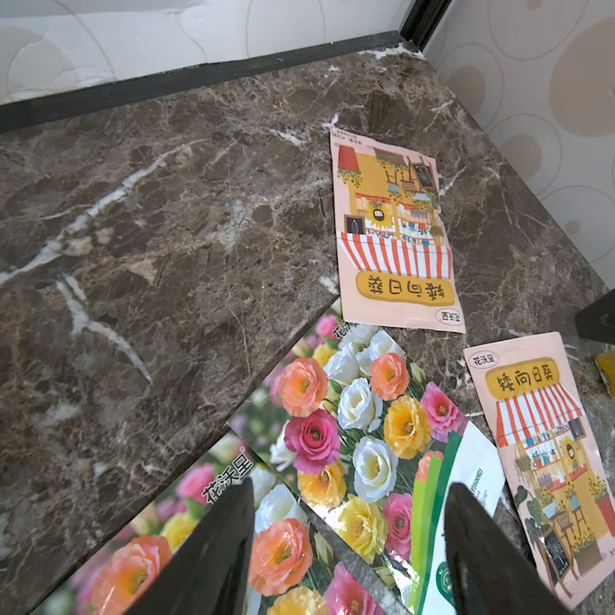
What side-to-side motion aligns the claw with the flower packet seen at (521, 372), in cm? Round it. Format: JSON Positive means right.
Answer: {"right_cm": 15}
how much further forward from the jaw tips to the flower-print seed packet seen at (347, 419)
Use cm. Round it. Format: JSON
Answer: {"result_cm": 10}
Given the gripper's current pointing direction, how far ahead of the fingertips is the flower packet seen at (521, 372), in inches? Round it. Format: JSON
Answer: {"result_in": 7}
